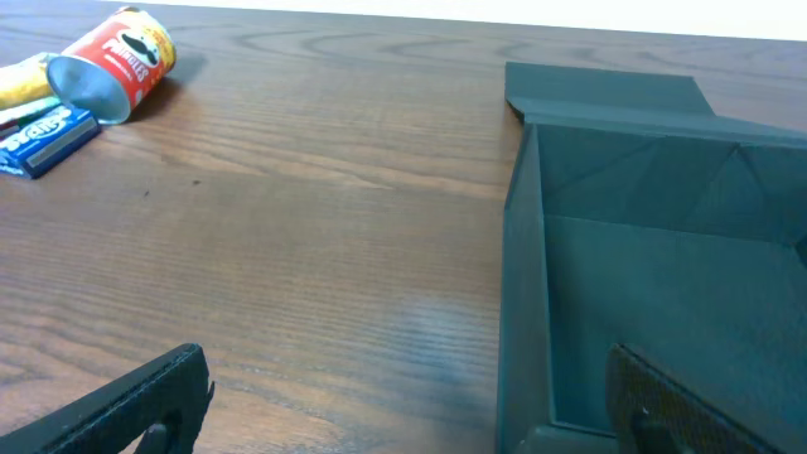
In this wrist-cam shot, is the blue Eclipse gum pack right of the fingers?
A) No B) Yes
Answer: A)
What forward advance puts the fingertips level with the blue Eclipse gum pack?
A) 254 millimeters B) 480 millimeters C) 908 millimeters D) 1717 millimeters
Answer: A)
